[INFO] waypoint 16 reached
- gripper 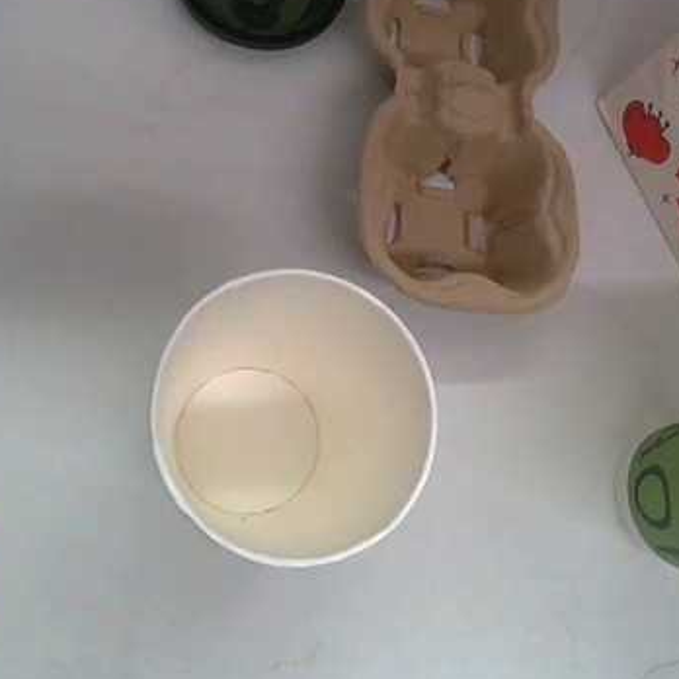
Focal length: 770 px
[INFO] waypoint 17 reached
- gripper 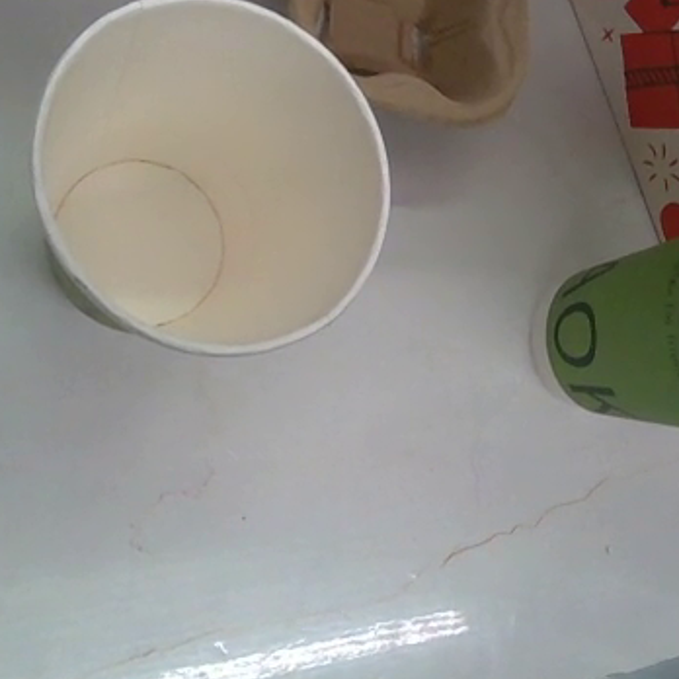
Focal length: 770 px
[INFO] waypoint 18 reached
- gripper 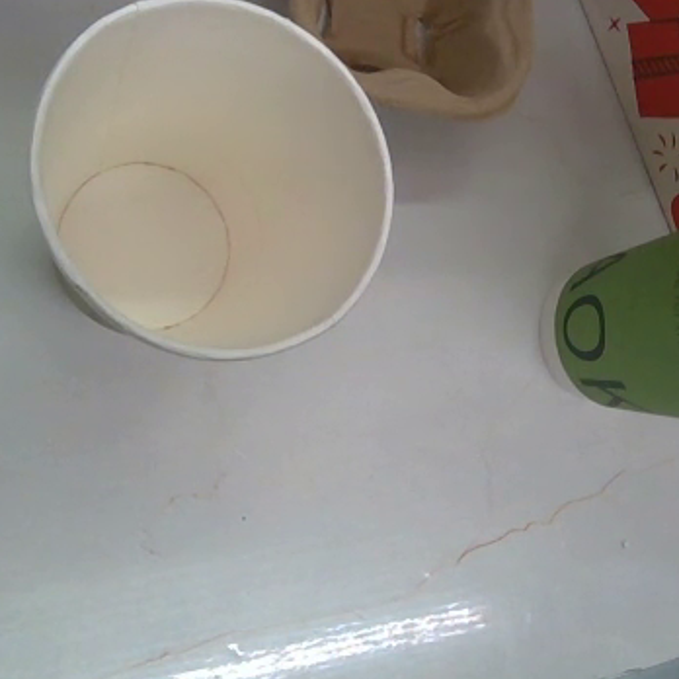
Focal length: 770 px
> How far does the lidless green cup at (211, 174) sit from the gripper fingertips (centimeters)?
19.7 cm away.
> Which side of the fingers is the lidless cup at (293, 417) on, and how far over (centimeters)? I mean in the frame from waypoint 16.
Roughly 2.6 cm left for the lidless cup at (293, 417).
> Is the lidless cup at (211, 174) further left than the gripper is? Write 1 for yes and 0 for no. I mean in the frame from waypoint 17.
1
